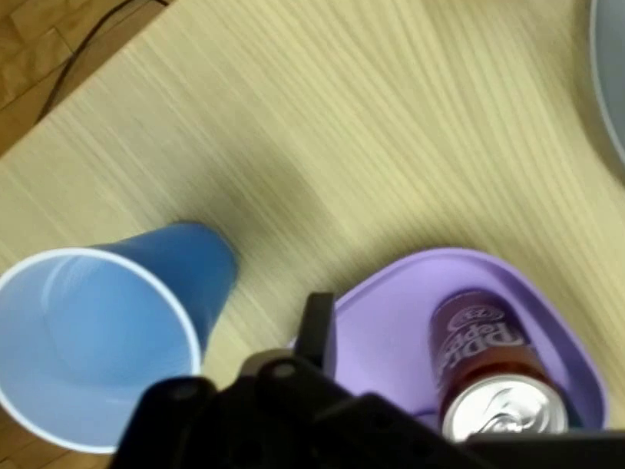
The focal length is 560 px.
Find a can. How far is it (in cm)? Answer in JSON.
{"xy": [497, 390], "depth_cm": 24.5}
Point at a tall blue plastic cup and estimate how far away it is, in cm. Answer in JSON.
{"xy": [97, 317], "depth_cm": 29.2}
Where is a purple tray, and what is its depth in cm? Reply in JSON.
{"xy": [385, 311], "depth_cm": 34.8}
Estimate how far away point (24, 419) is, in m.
0.239
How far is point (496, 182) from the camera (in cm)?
32.5
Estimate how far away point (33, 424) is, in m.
0.240
